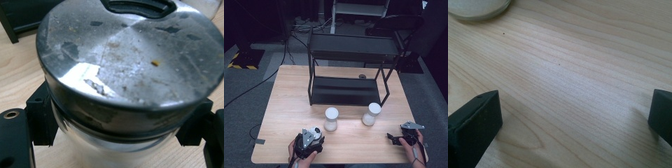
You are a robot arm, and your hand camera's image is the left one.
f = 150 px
Is the scratched metal lid at <132, 59> more in the foreground than the surface at <16, 103>? Yes or no?
Yes.
Which of the surface at <222, 14> and the surface at <17, 70> is the camera farther from? Reply in plain English.
The surface at <222, 14> is further.
Looking at this photo, what's the depth of the surface at <195, 151>? Reply in plain English.
The surface at <195, 151> sits about 13.9 centimetres away.
i need the depth for the surface at <128, 131>
Reply in plain English.
Roughly 5.6 centimetres.
